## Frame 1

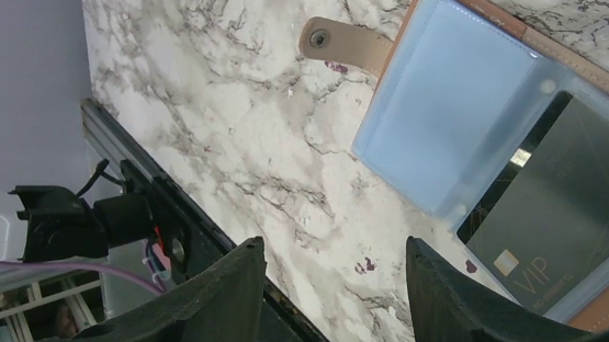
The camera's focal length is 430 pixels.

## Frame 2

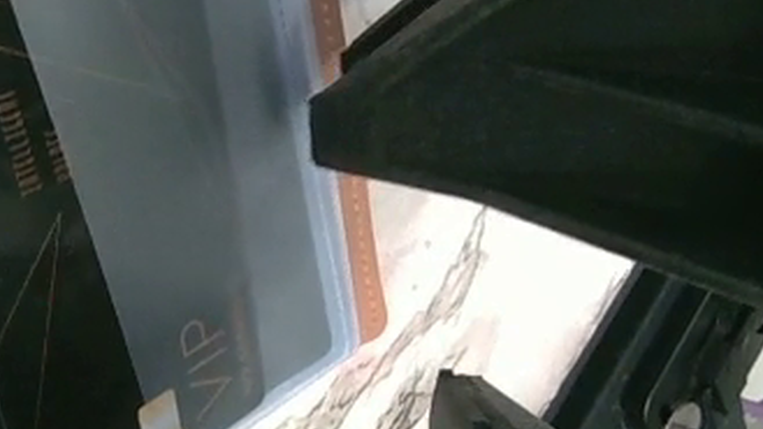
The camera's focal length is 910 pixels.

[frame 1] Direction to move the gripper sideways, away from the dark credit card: left.
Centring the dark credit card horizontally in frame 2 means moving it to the right.
